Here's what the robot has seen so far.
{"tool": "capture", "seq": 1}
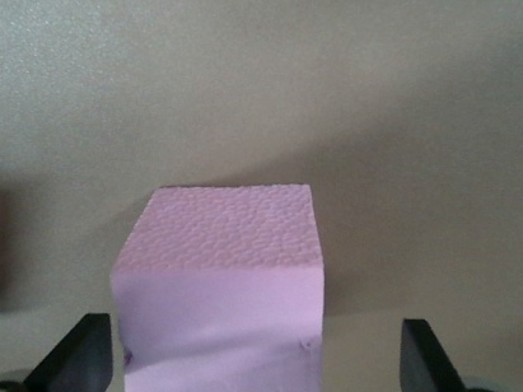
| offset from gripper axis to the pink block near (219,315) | Left by 9mm and up by 20mm |
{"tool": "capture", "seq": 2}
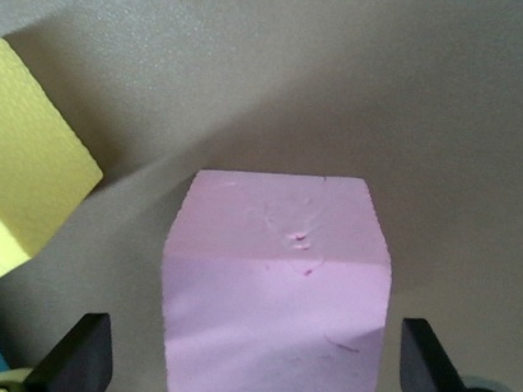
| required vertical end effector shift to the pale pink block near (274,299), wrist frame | Up by 25mm |
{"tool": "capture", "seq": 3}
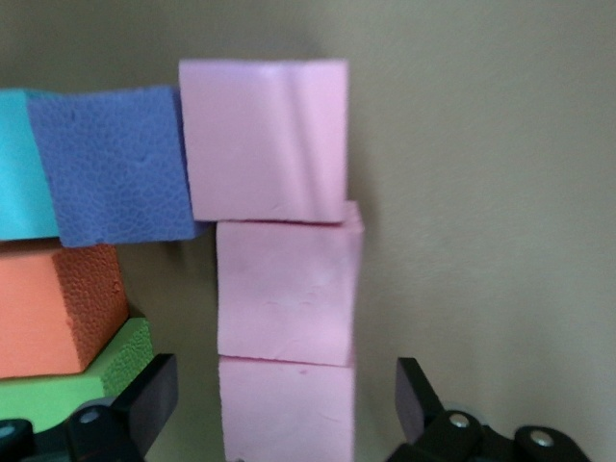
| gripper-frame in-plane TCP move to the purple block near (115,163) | Left by 66mm and up by 92mm |
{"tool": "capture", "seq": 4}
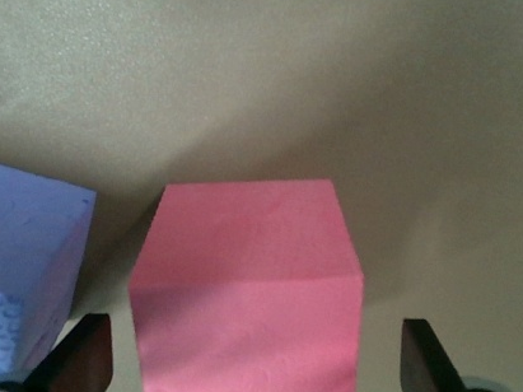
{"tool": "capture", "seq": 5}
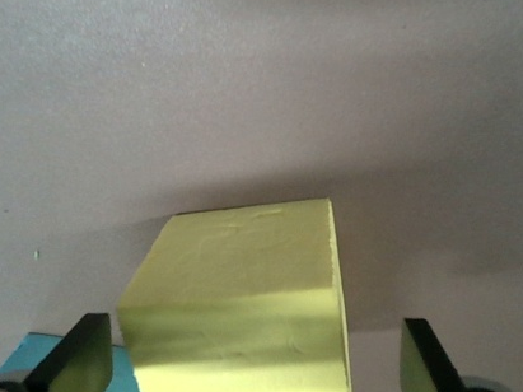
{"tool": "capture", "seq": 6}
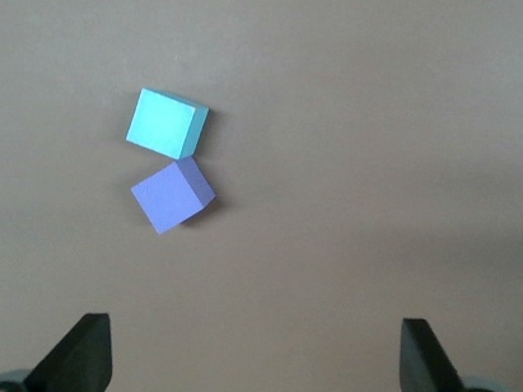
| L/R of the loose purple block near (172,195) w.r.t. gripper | Left |
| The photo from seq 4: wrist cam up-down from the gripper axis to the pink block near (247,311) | Up by 26mm |
